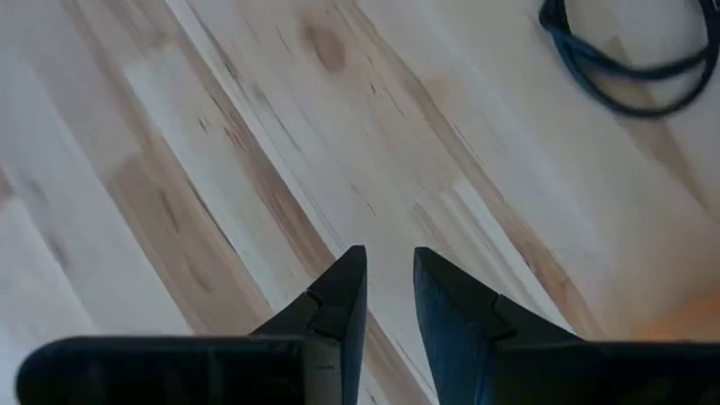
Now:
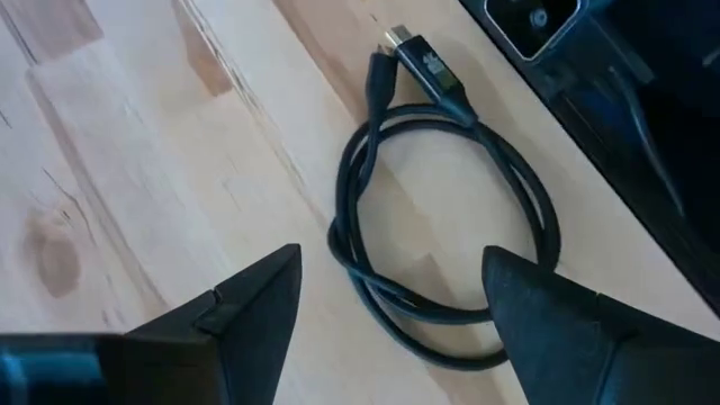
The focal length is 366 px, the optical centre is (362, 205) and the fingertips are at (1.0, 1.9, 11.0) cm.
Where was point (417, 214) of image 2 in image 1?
[606, 10]
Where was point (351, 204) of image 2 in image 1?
out of view
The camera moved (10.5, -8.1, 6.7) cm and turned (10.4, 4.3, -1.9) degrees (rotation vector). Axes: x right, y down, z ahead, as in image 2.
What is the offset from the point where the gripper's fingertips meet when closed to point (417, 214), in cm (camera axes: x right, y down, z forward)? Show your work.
Match in image 1: (606, 10)
Lens distortion: small
Corrected for the turn = (606, 10) rotated by (-10.4, -4.3, 1.9) degrees = (557, 102)
Disparity in x = 557 − 417 = 140 px
Pixels from centre = 557 − 362 = 195 px
Depth = (focal length × move right − pixels from centre × move ahead) / disparity = (366 × 10.5 − 195 × 6.7) / 140 = (3843 − 1306.5) / 140 = 2536.5 / 140 = 18.1 cm
Right of the camera = (x − centre x) × depth / focal length = (417 − 362) × 18.1 / 366 = 2.7 cm
Down from the camera = (y − centre y) × depth / focal length = (214 − 205) × 18.1 / 366 = 0.4 cm
Offset = (right, down, depth) − fingertips = (2.7, 0.4, 18.1) − (1.0, 1.9, 11.0) = (1.7, -1.5, 7.1) cm
Between the fingers? no
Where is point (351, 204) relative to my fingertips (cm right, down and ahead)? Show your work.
Match in image 1: out of view, so can't triangulate
Estimated depth ≈ 17.0 cm
Right of the camera = (x − centre x) × depth / focal length = (351 − 362) × 17.0 / 366 = -0.5 cm
Down from the camera = (y − centre y) × depth / focal length = (204 − 205) × 17.0 / 366 = 0.0 cm
Offset = (right, down, depth) − fingertips = (-0.5, 0.0, 17.0) − (1.0, 1.9, 11.0) = (-1.5, -1.9, 6.0) cm
Between the fingers? no
